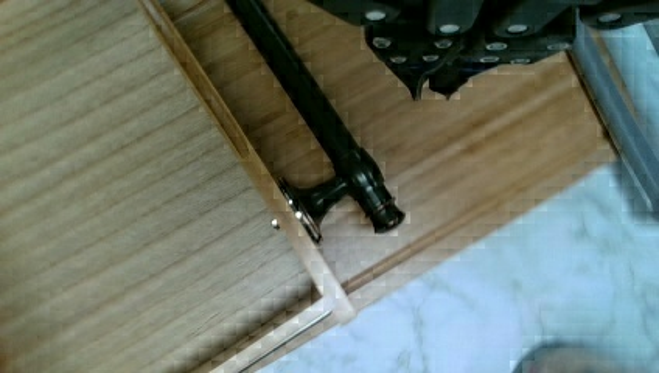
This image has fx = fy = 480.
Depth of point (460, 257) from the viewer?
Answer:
38.7 centimetres
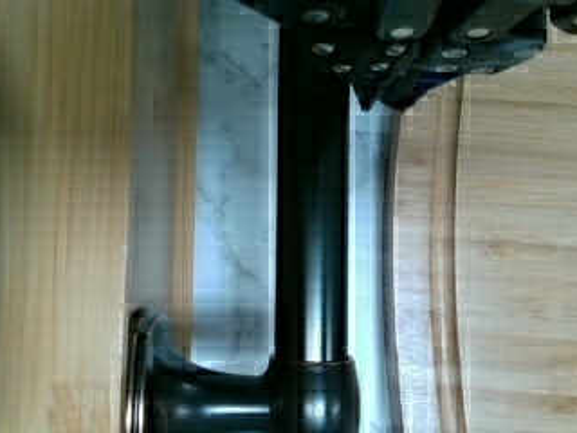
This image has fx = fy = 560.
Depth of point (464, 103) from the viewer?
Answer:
22.5 centimetres
